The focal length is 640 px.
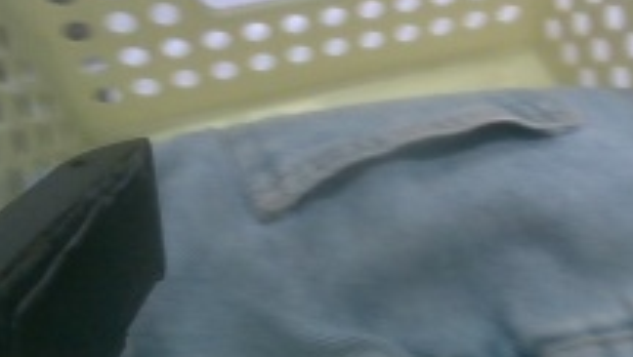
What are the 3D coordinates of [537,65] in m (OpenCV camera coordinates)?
(0.095, -0.048, 0.262)

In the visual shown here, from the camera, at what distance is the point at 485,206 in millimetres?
165

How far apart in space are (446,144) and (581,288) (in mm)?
52

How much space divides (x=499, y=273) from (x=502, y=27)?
0.14 meters

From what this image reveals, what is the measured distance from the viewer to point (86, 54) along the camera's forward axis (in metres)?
0.23

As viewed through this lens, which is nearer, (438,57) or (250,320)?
(250,320)

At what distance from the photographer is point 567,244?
15.8 centimetres

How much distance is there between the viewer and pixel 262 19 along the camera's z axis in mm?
235

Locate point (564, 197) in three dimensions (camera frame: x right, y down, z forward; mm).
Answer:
(65, 5, 162)

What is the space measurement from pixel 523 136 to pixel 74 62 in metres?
0.16

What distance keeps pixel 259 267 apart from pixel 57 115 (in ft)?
0.36

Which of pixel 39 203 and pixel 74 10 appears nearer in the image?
pixel 39 203

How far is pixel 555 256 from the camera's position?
0.517 feet

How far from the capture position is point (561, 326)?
0.488 feet

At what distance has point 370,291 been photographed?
0.543 feet

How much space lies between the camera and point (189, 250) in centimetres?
17.1

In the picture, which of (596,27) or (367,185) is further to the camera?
(596,27)
